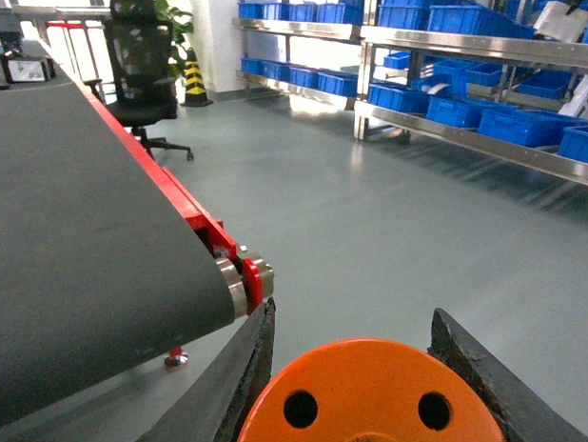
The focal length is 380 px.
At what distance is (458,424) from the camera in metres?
0.063

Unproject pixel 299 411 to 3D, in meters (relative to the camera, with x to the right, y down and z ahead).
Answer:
(0.001, 0.033, 0.065)

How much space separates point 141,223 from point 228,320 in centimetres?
20.6

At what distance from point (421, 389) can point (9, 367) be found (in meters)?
0.429

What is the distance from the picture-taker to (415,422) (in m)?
0.063

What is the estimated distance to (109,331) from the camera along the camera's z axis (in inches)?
16.03

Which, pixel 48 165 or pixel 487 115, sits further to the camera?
pixel 487 115

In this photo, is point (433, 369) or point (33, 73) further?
point (33, 73)

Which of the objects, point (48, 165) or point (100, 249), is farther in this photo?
point (48, 165)

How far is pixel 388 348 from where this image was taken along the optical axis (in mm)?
70

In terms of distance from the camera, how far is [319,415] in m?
0.062

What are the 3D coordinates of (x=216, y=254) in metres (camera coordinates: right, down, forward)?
(-0.112, 0.049, 0.556)

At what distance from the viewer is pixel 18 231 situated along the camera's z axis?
55.1 cm

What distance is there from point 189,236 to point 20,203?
12.46 inches

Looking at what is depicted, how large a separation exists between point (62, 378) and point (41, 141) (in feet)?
2.357

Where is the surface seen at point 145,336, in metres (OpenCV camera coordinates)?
(-0.164, 0.128, 0.423)

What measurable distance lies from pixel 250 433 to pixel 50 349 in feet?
1.330

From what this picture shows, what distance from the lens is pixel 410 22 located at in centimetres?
259.3

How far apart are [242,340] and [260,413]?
0.99 inches

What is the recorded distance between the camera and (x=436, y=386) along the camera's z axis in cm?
6.4

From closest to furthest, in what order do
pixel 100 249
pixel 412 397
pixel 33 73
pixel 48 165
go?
pixel 412 397, pixel 100 249, pixel 48 165, pixel 33 73

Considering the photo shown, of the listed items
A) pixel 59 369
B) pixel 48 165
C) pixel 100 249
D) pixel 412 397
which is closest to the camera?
pixel 412 397

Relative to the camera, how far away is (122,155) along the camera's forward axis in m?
0.828
